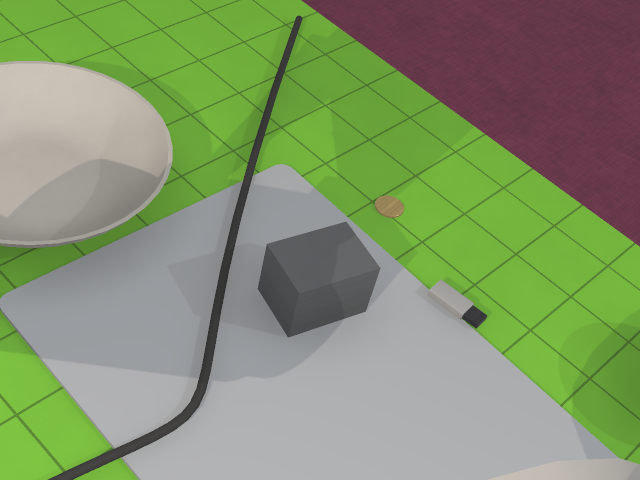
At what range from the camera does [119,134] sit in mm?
694

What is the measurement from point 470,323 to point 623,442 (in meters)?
0.12

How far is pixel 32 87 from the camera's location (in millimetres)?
700

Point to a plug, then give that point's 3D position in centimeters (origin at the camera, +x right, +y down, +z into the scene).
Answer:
[457,304], at (9.2, 4.3, 64.6)

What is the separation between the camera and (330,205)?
0.70 metres

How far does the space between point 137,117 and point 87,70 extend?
0.05 meters

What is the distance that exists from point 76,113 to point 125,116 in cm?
3.8

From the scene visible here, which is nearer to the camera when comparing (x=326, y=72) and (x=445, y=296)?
(x=445, y=296)

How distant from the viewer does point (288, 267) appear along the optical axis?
592 mm

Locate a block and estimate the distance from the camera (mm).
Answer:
(317, 278), 590 mm

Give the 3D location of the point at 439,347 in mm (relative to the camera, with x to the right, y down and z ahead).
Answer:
(78, 70, 627)

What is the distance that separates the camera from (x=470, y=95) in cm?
192.4

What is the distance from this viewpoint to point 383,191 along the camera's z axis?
2.380 feet

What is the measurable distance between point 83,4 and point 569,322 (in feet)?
1.57

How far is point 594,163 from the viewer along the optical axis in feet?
6.05

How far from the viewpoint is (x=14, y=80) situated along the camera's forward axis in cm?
69.6

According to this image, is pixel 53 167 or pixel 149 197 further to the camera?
pixel 53 167

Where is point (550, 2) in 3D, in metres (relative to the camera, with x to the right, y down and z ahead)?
(0.534, -0.550, 2.233)

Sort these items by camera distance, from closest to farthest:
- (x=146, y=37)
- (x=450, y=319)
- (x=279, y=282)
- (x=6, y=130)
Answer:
(x=279, y=282), (x=450, y=319), (x=6, y=130), (x=146, y=37)
